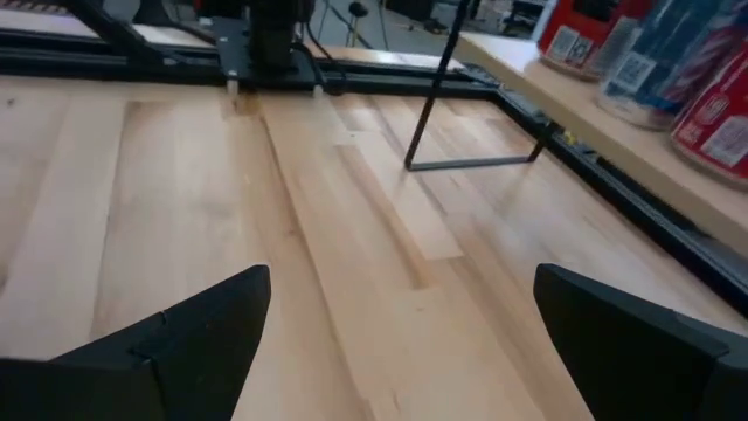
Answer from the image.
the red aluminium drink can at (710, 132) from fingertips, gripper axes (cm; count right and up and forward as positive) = 17.0, 2.5, 10.7
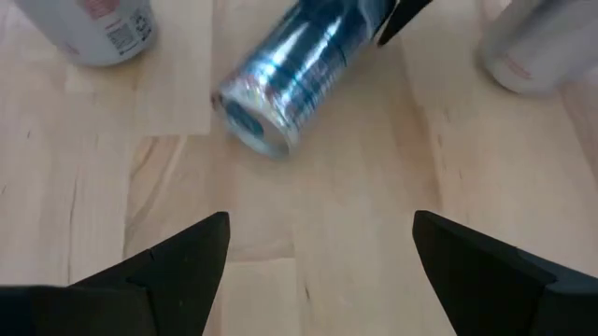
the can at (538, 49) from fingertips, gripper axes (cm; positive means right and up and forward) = 13.5, 6.0, 9.9
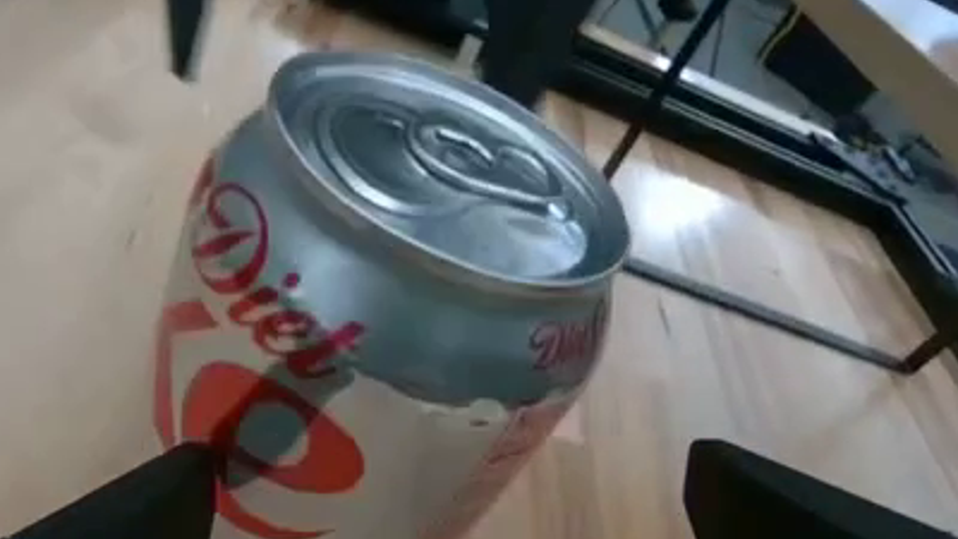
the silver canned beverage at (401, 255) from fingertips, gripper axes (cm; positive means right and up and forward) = -0.9, 3.0, 0.0
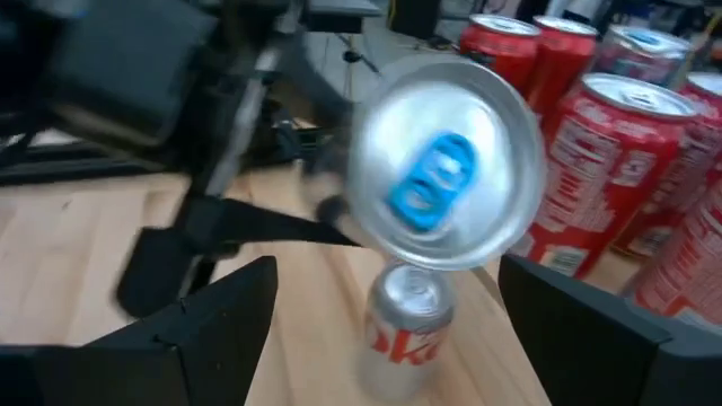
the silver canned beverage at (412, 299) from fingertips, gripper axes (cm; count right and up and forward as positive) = 2.7, -9.6, 12.1
